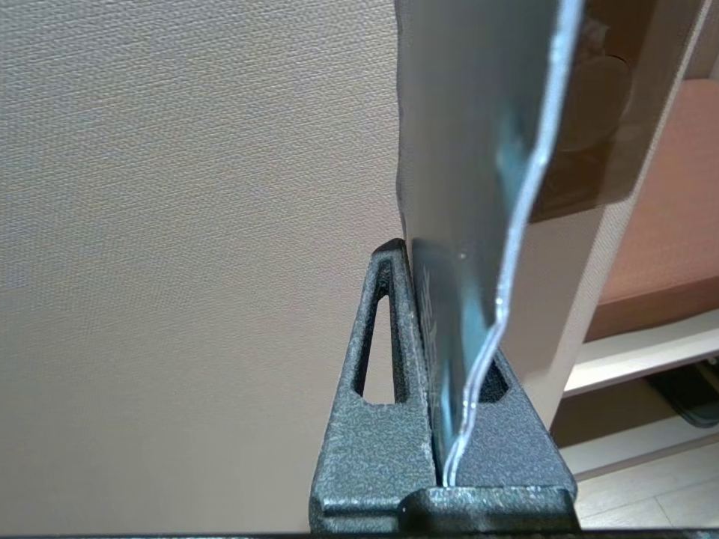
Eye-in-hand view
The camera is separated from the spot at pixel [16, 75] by 0.135 m.
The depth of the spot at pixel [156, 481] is 0.298 m.
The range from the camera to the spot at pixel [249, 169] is 0.175 m.
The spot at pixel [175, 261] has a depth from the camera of 0.192 m.
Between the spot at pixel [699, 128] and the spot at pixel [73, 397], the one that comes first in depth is the spot at pixel [73, 397].
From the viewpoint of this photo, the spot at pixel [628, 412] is 0.955 m away.
